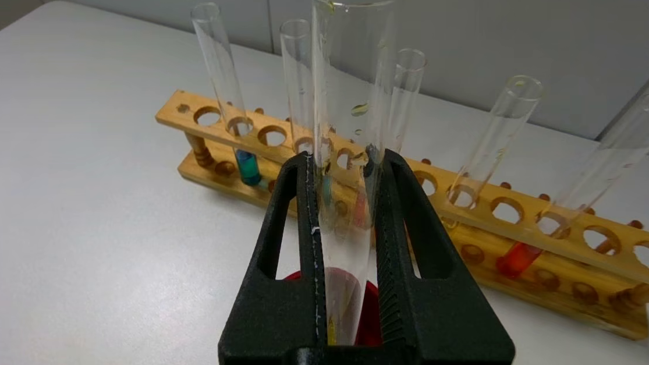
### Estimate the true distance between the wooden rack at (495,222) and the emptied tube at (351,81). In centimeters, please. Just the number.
19.6

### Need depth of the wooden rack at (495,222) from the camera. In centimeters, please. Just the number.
25.5

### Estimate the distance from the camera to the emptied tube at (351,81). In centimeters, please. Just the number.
10.0

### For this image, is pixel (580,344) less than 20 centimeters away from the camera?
no

